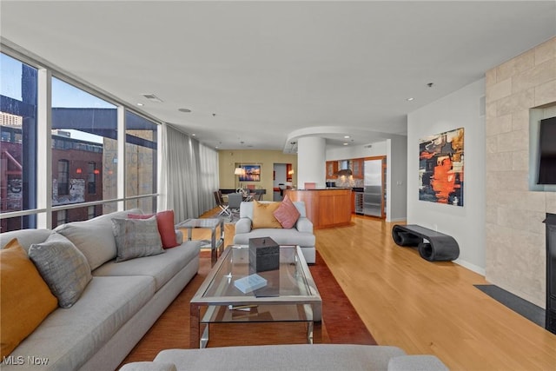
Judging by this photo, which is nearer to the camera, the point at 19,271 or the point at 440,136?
the point at 19,271

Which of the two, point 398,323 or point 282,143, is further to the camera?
point 282,143

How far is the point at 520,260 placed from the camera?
253 centimetres

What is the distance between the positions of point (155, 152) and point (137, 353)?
4965 mm

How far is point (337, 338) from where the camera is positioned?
72.9 inches

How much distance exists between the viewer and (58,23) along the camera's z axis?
2.08 m

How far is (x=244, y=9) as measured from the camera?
1.89m

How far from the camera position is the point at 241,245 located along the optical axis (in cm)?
305

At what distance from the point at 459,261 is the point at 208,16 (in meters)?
4.53

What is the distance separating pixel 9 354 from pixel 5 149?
2.46 m

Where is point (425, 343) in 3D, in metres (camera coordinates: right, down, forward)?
(1.14, 1.23, 1.80)

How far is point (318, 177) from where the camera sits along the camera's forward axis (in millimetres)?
6992

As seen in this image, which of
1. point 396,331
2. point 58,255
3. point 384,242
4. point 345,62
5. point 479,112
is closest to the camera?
point 58,255

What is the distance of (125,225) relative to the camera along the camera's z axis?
237 centimetres

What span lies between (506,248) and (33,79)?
5944mm

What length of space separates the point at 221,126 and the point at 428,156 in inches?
188

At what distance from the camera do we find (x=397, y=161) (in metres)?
6.95

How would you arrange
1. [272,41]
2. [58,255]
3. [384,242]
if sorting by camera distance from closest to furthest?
[58,255] < [272,41] < [384,242]

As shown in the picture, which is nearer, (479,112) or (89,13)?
(89,13)

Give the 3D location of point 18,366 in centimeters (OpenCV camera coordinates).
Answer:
(-112, 78, 100)

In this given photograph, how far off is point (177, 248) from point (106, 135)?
2769 mm

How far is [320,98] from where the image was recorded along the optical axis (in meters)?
4.03

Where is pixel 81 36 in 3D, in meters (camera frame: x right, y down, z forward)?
(-1.93, -1.45, 2.27)
